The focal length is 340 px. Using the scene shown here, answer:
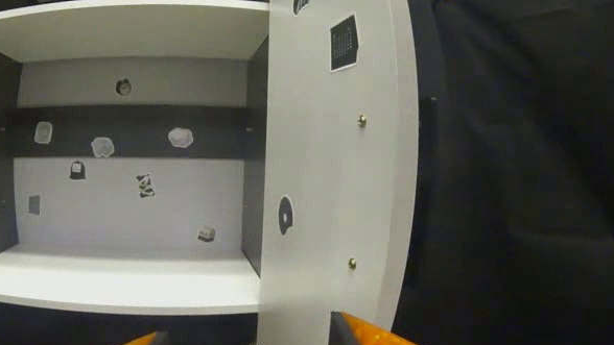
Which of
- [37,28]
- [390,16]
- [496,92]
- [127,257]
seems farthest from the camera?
[496,92]

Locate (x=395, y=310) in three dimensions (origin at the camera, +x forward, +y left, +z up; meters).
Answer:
(0.176, -0.055, -0.089)

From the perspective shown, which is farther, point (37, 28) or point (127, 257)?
point (127, 257)

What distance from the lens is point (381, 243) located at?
176 mm

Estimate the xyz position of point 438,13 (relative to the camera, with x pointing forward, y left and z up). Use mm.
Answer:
(1048, -516, 665)

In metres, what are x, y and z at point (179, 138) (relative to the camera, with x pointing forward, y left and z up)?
(0.603, 0.242, 0.078)

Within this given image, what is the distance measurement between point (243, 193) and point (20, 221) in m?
0.473

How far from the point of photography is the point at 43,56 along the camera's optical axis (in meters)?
0.436

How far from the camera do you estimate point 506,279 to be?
84.9cm

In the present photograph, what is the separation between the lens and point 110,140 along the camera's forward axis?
55.1 centimetres

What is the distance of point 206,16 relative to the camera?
0.394 metres

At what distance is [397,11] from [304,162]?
0.163m

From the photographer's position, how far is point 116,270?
1.449 ft

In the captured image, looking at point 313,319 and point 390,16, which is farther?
point 313,319

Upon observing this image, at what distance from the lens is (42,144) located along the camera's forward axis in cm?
49.5

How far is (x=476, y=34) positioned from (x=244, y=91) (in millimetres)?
844

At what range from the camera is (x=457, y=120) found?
101.0cm

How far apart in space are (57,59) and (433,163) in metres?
1.014

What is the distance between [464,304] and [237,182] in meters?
0.862

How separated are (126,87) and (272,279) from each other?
19.27 inches

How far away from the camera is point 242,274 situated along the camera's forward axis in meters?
0.506

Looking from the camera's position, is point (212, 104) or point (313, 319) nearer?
point (313, 319)

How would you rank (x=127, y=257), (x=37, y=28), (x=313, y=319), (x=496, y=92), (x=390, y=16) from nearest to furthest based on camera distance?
(x=390, y=16)
(x=313, y=319)
(x=37, y=28)
(x=127, y=257)
(x=496, y=92)
